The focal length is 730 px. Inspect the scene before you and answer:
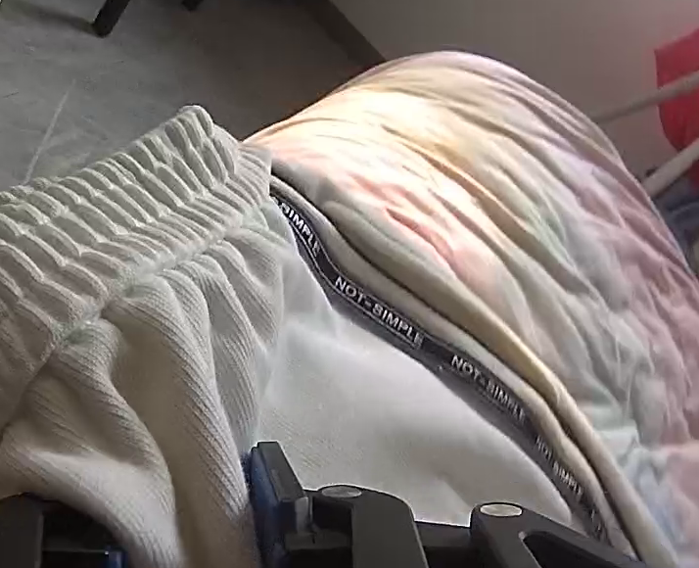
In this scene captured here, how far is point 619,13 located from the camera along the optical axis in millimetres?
1609

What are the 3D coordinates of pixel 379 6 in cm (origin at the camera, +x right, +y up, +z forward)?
(10.1, 73.2, 184.5)

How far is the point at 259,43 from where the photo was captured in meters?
1.681

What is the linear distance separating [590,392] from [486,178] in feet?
0.573

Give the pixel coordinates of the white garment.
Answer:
(153, 390)

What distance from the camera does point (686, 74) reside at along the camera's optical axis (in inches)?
51.34

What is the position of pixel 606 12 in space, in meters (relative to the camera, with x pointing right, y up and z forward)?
(0.652, 0.647, 1.618)

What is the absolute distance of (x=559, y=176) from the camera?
2.055 feet

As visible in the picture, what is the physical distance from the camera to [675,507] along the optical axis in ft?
1.770

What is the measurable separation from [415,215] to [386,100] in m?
0.179

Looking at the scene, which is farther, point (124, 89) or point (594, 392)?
point (124, 89)

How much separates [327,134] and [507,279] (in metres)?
0.158

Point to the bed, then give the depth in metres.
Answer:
(535, 213), 0.552 metres

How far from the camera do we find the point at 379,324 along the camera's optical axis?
11.63 inches

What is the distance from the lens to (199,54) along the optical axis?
4.912 ft

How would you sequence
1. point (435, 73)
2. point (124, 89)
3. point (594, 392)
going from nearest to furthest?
point (594, 392) → point (435, 73) → point (124, 89)

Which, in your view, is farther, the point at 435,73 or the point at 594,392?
the point at 435,73

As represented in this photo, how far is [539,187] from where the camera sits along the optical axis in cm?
58.7

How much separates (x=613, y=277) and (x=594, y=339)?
0.096m
